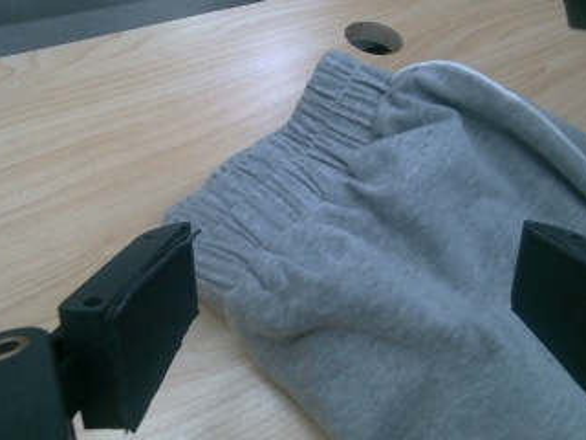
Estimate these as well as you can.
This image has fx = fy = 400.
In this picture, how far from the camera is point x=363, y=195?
around 16.6 cm

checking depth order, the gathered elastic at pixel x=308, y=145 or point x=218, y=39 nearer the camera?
the gathered elastic at pixel x=308, y=145

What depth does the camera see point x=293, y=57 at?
around 29.8 cm

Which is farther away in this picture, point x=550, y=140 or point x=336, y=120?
point x=336, y=120

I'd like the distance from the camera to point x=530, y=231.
around 8.5 cm

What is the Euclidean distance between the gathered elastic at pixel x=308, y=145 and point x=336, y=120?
around 1.8 cm

